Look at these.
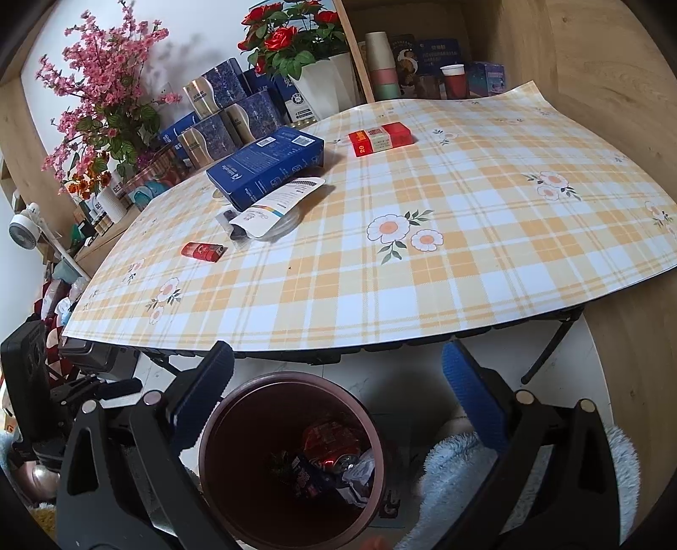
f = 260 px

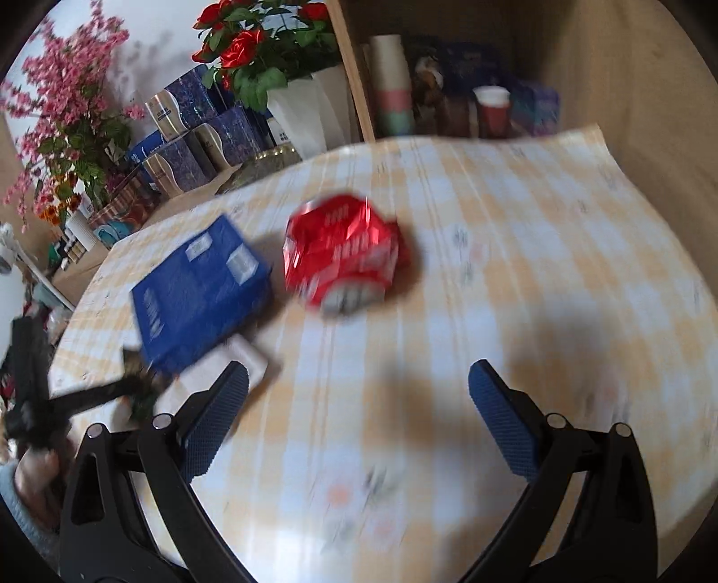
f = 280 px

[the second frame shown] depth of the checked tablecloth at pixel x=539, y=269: 0.217 m
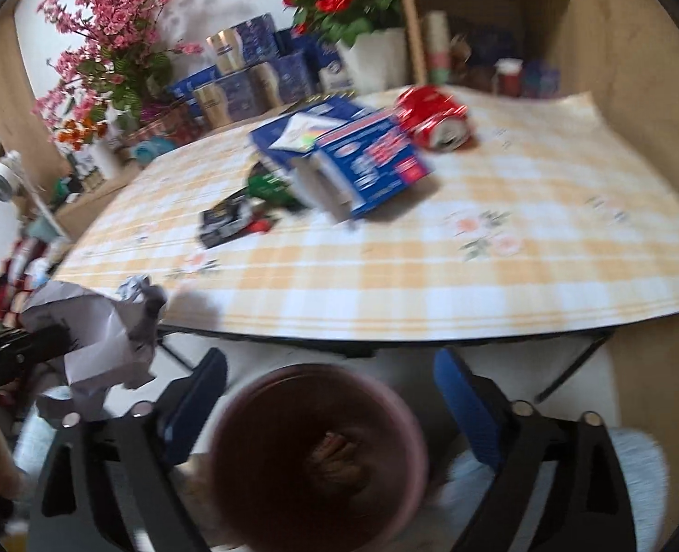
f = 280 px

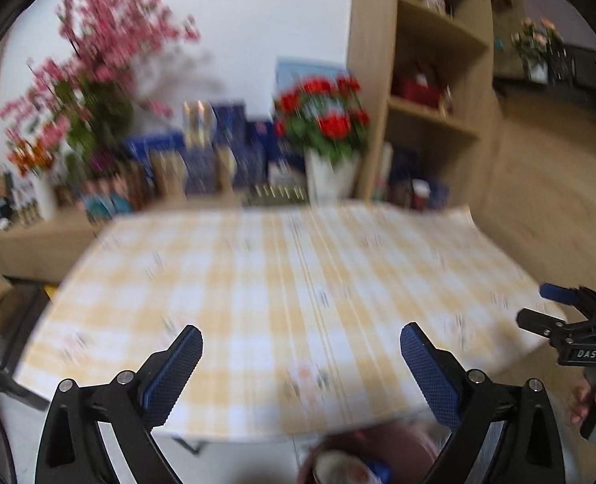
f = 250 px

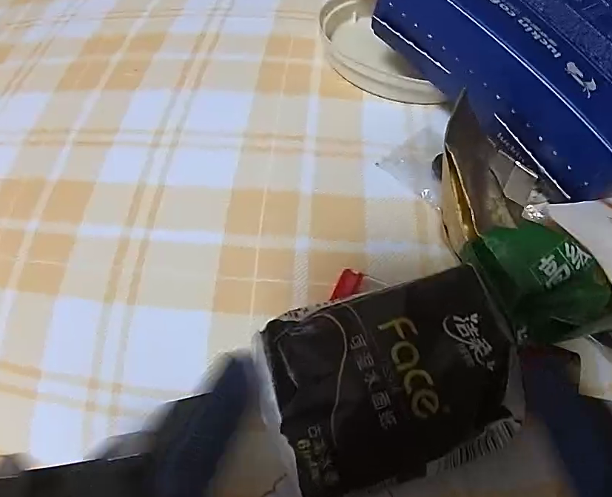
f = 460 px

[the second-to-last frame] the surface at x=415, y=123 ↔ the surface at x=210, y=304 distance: 1.064 m
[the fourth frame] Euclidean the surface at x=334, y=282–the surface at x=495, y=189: 0.799 m
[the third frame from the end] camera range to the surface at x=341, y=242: 0.246 m
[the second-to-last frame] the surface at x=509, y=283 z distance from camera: 0.462 m
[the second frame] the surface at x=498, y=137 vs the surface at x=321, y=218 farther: The surface at x=498, y=137
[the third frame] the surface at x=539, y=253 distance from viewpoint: 0.193 m
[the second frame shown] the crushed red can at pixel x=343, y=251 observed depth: 0.211 m
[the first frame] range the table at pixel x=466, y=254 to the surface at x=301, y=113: 0.835 m
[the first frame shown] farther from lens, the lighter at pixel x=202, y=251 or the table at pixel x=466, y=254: The lighter
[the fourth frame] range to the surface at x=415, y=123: 0.915 m
